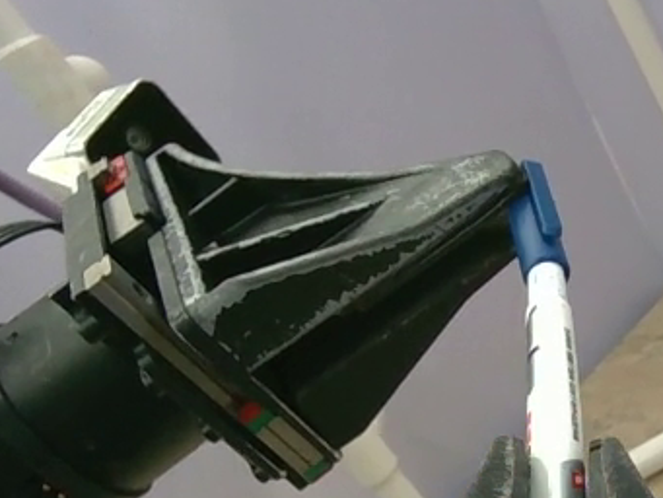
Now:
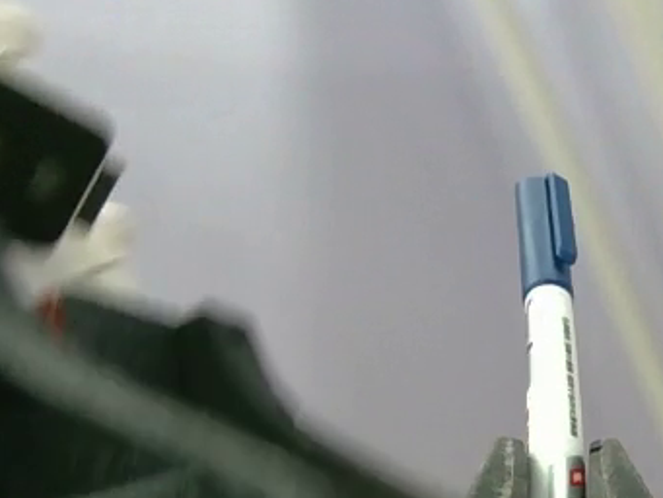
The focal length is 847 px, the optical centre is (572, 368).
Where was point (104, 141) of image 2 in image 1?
moved
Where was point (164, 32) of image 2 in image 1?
out of view
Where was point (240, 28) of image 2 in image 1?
out of view
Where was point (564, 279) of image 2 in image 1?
moved
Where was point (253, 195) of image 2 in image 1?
out of view
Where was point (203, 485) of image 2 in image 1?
moved
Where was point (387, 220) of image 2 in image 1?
out of view
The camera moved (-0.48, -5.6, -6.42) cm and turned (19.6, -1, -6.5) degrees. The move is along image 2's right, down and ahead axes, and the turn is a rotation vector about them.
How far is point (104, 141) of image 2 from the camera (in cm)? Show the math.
In image 1: it moved, so can't triangulate
Depth by eye ~ 23.8 cm
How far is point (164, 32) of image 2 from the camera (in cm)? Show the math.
In image 1: out of view, so can't triangulate
Depth by eye ~ 73.9 cm
